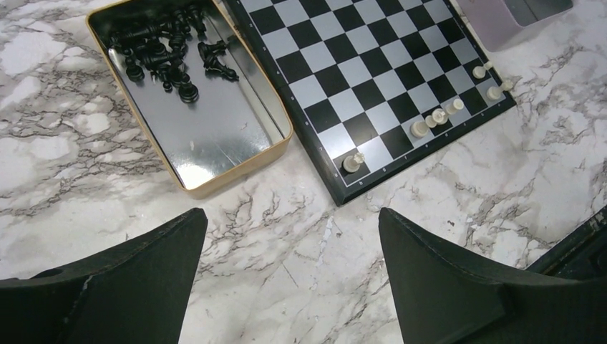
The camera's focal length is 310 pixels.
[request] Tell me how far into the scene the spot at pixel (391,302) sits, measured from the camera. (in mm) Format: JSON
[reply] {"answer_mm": 324}
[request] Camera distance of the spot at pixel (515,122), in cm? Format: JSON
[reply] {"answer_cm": 41.4}
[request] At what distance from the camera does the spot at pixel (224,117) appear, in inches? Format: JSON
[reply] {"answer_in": 12.9}
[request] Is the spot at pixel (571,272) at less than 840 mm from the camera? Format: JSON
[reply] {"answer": true}
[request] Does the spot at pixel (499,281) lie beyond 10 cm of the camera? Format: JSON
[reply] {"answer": false}
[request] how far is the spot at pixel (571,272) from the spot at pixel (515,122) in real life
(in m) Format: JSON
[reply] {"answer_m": 0.200}
